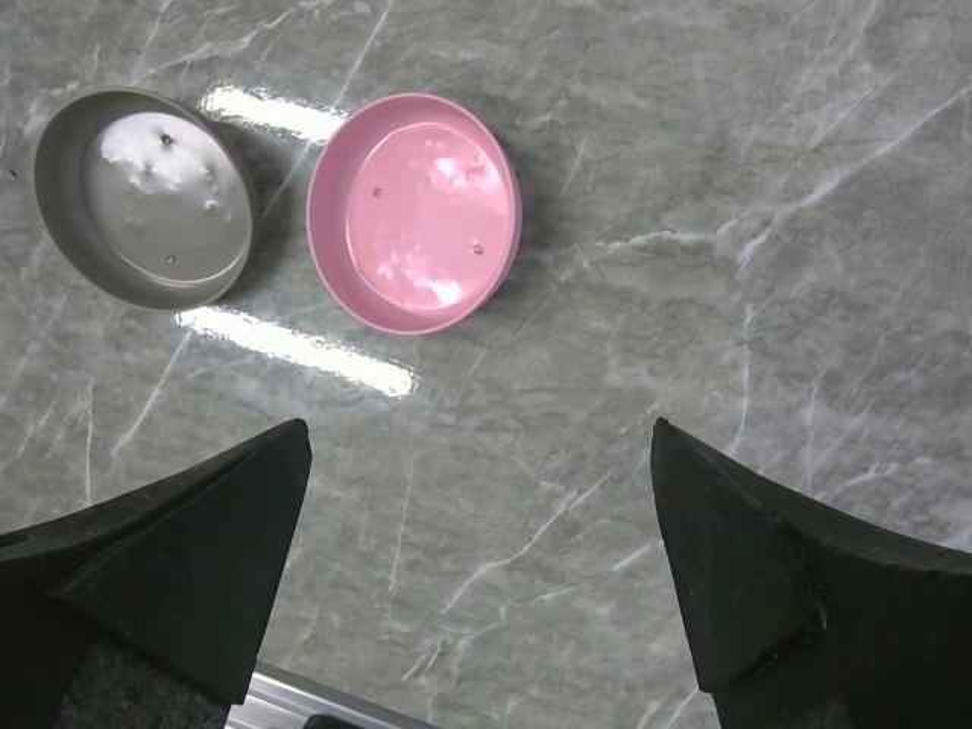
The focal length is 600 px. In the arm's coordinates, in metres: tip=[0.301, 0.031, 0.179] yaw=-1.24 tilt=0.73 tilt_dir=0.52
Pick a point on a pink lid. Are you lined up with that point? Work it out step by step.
Pink lid: pixel (413, 198)
Spot straight below the gripper: (544, 345)
Offset right in the picture: about -0.066 m
Offset up in the picture: about 0.076 m
Picture right, in the arm's axes = (cos(yaw), sin(yaw)) = (cos(-1.24), sin(-1.24)) = (0.325, -0.946)
Picture up, in the arm's axes = (-sin(yaw), cos(yaw)) = (0.946, 0.325)
Move = offset right * picture right + offset up * picture up = -0.066 * (0.325, -0.946) + 0.076 * (0.946, 0.325) = (0.050, 0.087) m
Goal = tip + move = (0.301, 0.031) + (0.050, 0.087) = (0.351, 0.118) m
Distance to move = sqrt(0.050^2 + 0.087^2) = 0.100 m
Lined up (within 0.02 m)? 0.100 >= 0.02, so no
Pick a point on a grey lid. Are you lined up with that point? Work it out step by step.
Grey lid: pixel (146, 201)
Spot straight below the gripper: (544, 345)
Offset right in the picture: about -0.216 m
Offset up in the picture: about 0.077 m
Picture right, in the arm's axes = (cos(yaw), sin(yaw)) = (cos(-1.24), sin(-1.24)) = (0.325, -0.946)
Picture up, in the arm's axes = (-sin(yaw), cos(yaw)) = (0.946, 0.325)
Move = offset right * picture right + offset up * picture up = -0.216 * (0.325, -0.946) + 0.077 * (0.946, 0.325) = (0.003, 0.229) m
Goal = tip + move = (0.301, 0.031) + (0.003, 0.229) = (0.304, 0.260) m
Distance to move = sqrt(0.003^2 + 0.229^2) = 0.229 m
Lined up (within 0.02 m)? 0.229 >= 0.02, so no
